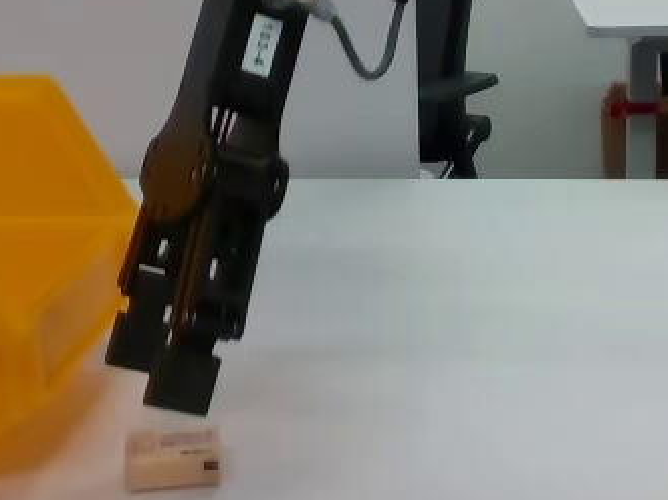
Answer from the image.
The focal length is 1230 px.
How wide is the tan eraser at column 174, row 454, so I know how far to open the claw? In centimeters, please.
1.9 centimeters
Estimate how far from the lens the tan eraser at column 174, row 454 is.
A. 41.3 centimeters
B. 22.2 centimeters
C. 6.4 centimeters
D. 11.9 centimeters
A.
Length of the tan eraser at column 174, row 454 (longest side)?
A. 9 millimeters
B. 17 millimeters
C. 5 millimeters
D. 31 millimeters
D.
